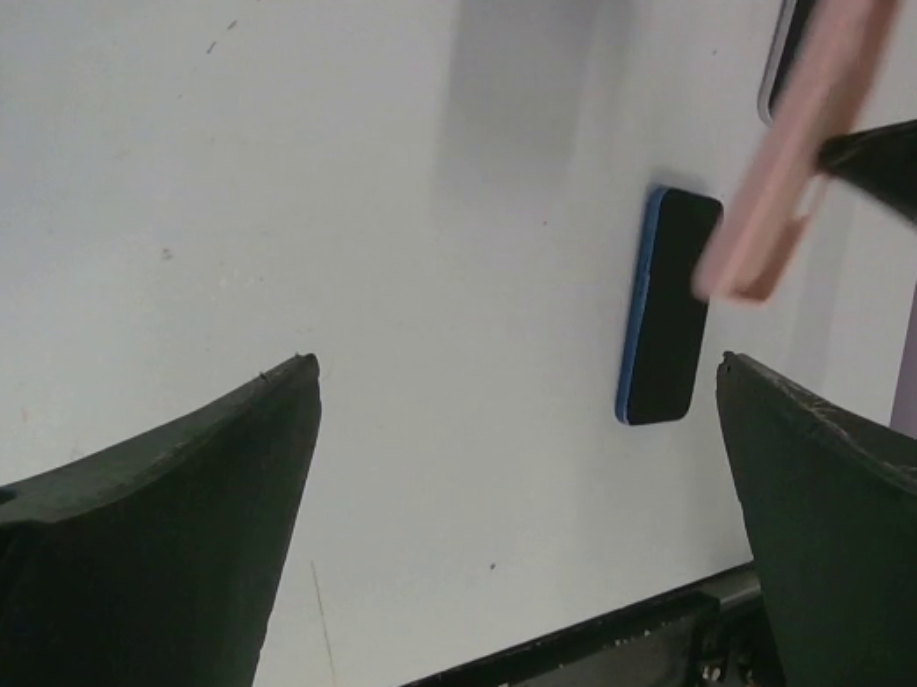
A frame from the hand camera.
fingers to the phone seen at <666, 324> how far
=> 11.4 inches
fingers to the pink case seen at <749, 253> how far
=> 5.3 inches
